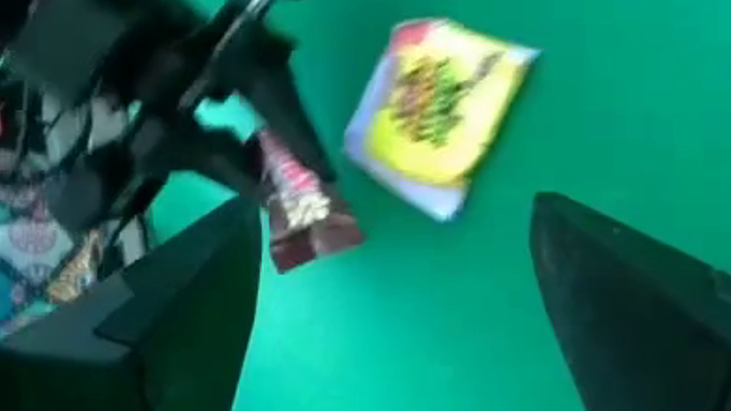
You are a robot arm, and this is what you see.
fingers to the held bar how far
15.9 centimetres

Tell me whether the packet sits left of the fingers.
no

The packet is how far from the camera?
27.3 centimetres

